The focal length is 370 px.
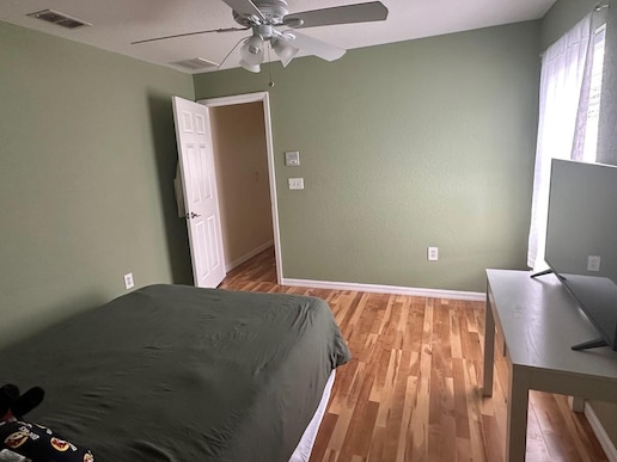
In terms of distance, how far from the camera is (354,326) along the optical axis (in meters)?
3.13

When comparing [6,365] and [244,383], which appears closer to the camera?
[244,383]

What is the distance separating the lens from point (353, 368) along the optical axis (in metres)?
2.54

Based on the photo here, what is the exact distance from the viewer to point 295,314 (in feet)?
6.80

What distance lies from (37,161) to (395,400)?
2814mm

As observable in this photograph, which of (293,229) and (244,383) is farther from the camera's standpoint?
(293,229)

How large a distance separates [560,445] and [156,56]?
13.1ft

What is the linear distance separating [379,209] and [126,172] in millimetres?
2374

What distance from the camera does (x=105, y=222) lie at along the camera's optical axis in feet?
9.91

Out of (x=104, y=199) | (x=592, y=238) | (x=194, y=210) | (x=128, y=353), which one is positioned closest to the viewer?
(x=592, y=238)

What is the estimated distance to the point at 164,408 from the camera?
1361 mm

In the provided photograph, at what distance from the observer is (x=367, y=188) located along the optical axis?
3615 mm

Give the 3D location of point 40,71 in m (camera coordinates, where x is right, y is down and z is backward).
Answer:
(-1.86, -1.11, -2.49)

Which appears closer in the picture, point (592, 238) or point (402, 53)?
point (592, 238)

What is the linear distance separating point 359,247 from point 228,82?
2.27 meters

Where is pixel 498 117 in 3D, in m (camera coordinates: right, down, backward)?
(1.62, -0.98, -3.11)

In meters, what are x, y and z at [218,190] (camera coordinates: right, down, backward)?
(-1.13, -0.51, -4.57)

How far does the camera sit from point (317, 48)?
221cm

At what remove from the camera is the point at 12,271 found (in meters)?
2.35

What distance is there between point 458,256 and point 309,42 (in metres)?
2.37

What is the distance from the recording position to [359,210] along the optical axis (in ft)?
12.1

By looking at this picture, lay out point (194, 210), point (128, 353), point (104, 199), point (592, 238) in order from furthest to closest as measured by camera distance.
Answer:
1. point (194, 210)
2. point (104, 199)
3. point (128, 353)
4. point (592, 238)

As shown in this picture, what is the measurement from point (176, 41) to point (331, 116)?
5.01 ft
